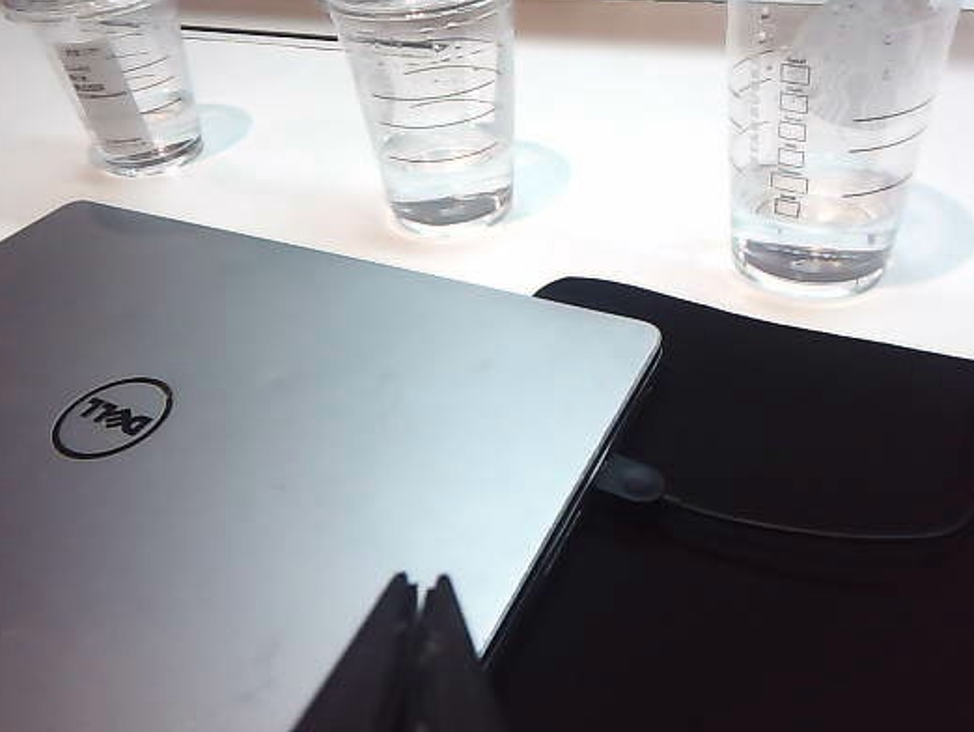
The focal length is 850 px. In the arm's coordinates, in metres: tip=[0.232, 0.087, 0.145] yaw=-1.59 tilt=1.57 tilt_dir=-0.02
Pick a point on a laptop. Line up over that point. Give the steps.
Laptop: pixel (185, 437)
Spot straight below the gripper: below the image
Offset right in the image: about -0.108 m
Offset up in the image: about 0.150 m
Image right, in the arm's axes = (cos(yaw), sin(yaw)) = (cos(-1.59), sin(-1.59)) = (-0.019, -1.000)
Image up, in the arm's axes = (-sin(yaw), cos(yaw)) = (1.000, -0.019)
Move = offset right * image right + offset up * image up = -0.108 * (-0.019, -1.000) + 0.150 * (1.000, -0.019) = (0.152, 0.105) m
New position = tip + move = (0.232, 0.087) + (0.152, 0.105) = (0.384, 0.192) m
Length of the move = sqrt(0.152^2 + 0.105^2) = 0.185 m
Lined up before moving (within 0.02 m)? 0.185 >= 0.02, so no
